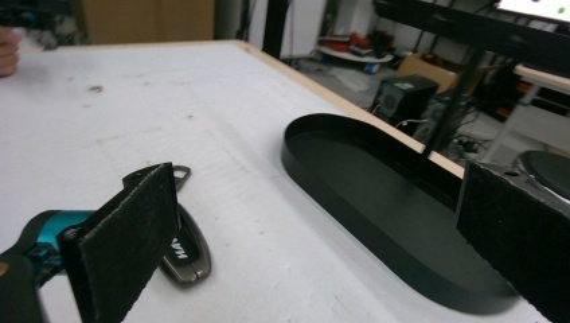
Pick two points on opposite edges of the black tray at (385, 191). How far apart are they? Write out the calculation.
True size ≈ 29.4 cm
Edges: (305, 115), (511, 303)
Apparent size = √((511 - 305)² + (303 - 115)²) = 279 px
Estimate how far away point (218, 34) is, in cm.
214.4
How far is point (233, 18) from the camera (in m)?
2.075
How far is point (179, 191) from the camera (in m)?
0.296
